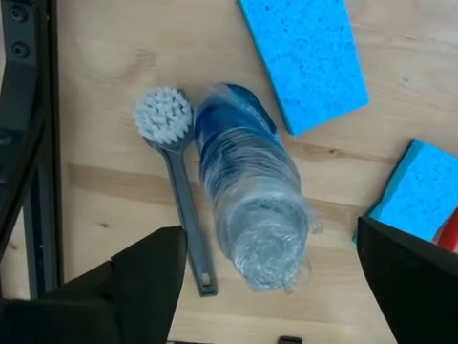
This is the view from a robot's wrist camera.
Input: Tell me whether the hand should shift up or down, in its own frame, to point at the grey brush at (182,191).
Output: down
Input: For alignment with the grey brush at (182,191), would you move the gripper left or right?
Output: left
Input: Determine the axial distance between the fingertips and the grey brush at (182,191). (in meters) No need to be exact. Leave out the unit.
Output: 0.13
